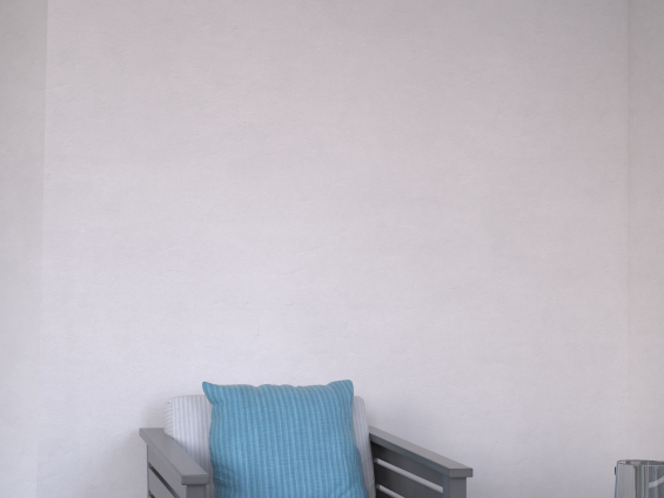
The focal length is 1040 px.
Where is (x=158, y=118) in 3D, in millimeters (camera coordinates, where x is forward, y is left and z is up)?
(3488, 579, 435)

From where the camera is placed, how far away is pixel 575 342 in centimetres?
407

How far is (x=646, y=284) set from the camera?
4087 millimetres

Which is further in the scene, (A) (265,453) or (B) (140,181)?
(B) (140,181)

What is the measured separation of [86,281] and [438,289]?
4.23ft

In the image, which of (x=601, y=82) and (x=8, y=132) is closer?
(x=8, y=132)

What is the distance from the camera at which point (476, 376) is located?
3.88 metres

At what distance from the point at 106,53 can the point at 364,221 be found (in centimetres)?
106

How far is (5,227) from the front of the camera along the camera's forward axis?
11.0 ft

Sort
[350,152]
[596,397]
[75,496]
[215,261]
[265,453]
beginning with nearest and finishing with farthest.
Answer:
[265,453], [75,496], [215,261], [350,152], [596,397]

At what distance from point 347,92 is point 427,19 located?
0.44m

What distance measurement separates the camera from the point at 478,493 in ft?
12.6

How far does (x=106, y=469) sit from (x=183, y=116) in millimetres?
1194

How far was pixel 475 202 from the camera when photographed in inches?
155

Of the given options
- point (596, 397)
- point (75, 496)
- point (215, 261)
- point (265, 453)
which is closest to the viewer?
point (265, 453)

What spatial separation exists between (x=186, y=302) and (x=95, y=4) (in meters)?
1.02

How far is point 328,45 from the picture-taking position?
376cm

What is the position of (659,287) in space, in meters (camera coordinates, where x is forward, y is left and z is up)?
(4.02, -1.26, -0.15)

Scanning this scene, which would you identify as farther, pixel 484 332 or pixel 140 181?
pixel 484 332

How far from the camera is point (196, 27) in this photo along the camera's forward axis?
11.7 ft

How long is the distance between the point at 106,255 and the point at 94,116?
452 millimetres

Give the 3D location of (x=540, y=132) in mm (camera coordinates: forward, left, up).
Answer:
(4085, -806, 452)

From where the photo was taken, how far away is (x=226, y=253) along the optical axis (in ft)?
11.6
